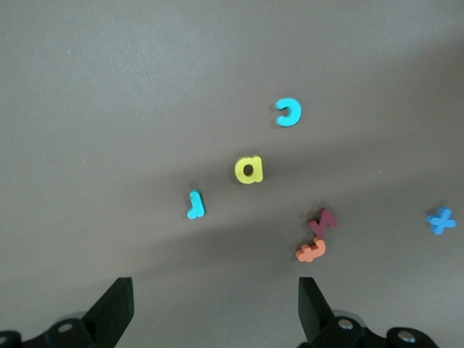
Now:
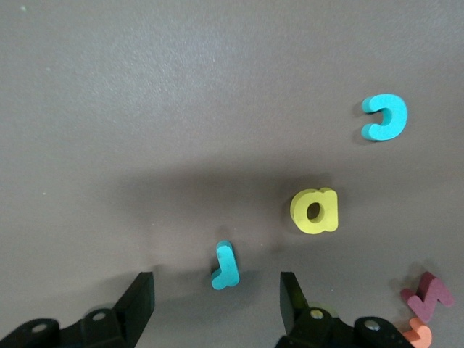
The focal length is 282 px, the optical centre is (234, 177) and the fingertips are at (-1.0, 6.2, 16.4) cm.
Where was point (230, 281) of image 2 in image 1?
[198, 213]
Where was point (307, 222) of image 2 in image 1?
[244, 176]
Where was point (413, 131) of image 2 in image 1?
[305, 120]
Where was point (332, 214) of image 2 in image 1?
[258, 171]
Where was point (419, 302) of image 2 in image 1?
[316, 225]
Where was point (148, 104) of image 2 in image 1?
[144, 108]
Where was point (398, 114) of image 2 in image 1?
[295, 110]
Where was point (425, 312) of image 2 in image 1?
[320, 231]
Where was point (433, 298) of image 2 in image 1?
[324, 222]
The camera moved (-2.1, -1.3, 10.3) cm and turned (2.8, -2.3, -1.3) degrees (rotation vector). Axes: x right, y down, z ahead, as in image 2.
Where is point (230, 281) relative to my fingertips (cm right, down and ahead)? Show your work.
Match in image 1: (198, 213)
Lens distortion: small
Corrected for the turn = (198, 213) rotated by (-2.8, 2.3, 1.3) degrees = (208, 226)
Shift in y = 226 - 281 = -55 px
Pixels from centre = 226 - 177 = 49 px
Depth = (focal length · move down - pixels from centre · move ahead) / shift = (282 · (-1.3) - 49 · 10.3) / (-55) = (-366.6 - 504.7) / (-55) = -871.3 / (-55) = 15.8 cm
Right of the camera = (x - centre x) · depth / focal length = (230 - 234) · 15.8 / 282 = -0.2 cm
Down from the camera = (y - centre y) · depth / focal length = (281 - 177) · 15.8 / 282 = 5.8 cm
Offset = (right, down, depth) - fingertips = (-0.2, 5.8, 15.8) - (-1.0, 6.2, 16.4) = (0.8, -0.4, -0.6) cm
Would closing now pinch that exact spot? yes
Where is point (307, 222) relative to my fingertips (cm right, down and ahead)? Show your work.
Match in image 1: (244, 176)
Lens distortion: small
Corrected for the turn = (244, 176) rotated by (-2.8, 2.3, 1.3) degrees = (255, 190)
Shift in x = 255 - 307 = -52 px
Pixels from centre = 255 - 234 = 21 px
Depth = (focal length · move right - pixels from centre · move ahead) / shift = (282 · (-2.1) - 21 · 10.3) / (-52) = (-592.2 - 216.3) / (-52) = -808.5 / (-52) = 15.5 cm
Right of the camera = (x - centre x) · depth / focal length = (307 - 234) · 15.5 / 282 = 4.0 cm
Down from the camera = (y - centre y) · depth / focal length = (222 - 177) · 15.5 / 282 = 2.5 cm
Offset = (right, down, depth) - fingertips = (4.0, 2.5, 15.5) - (-1.0, 6.2, 16.4) = (5.0, -3.7, -0.9) cm
Would closing now pinch that exact spot? no
